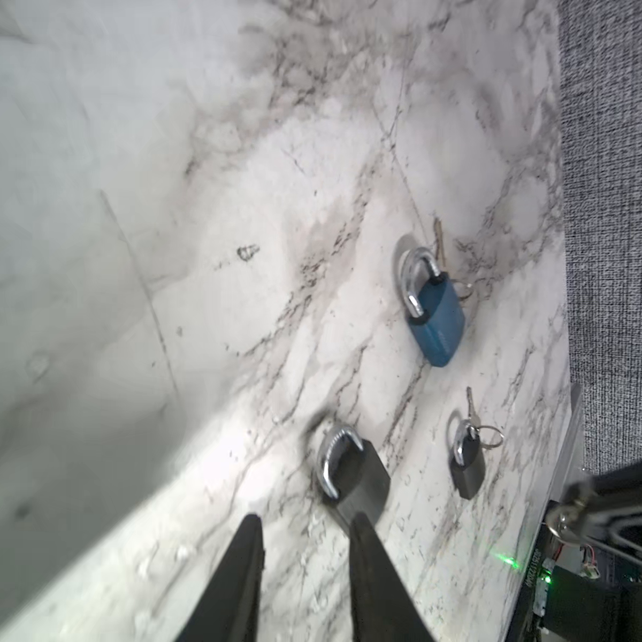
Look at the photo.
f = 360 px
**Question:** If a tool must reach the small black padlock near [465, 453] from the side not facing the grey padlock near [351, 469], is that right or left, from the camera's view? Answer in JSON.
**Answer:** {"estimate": "right"}

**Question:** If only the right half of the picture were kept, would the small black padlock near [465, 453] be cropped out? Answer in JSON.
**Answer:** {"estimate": "no"}

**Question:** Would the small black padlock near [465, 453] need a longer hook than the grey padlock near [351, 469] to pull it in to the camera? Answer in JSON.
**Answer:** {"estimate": "yes"}

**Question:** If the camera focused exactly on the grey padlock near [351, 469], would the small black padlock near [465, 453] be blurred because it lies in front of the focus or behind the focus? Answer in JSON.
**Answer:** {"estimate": "behind the focus"}

